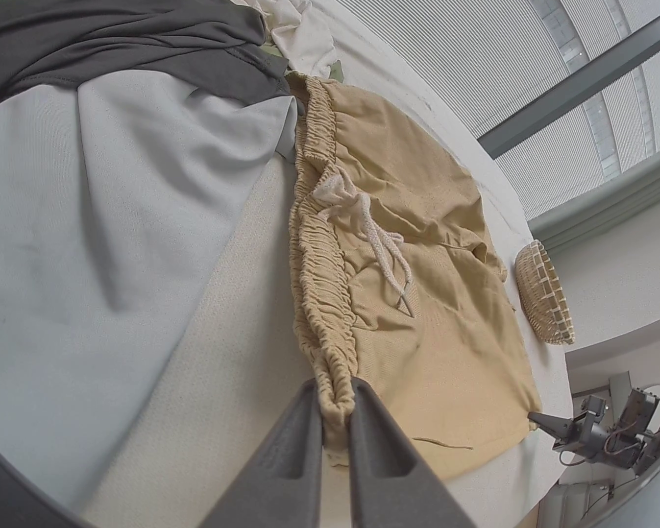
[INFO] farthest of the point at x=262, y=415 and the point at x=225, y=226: The point at x=225, y=226
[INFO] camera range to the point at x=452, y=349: 8.9 inches
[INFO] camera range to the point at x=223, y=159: 5.6 inches
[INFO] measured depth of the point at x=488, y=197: 24.9 inches
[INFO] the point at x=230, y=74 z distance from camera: 6.1 inches
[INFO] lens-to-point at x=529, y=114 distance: 39.2 inches
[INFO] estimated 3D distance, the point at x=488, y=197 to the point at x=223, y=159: 28.5 inches
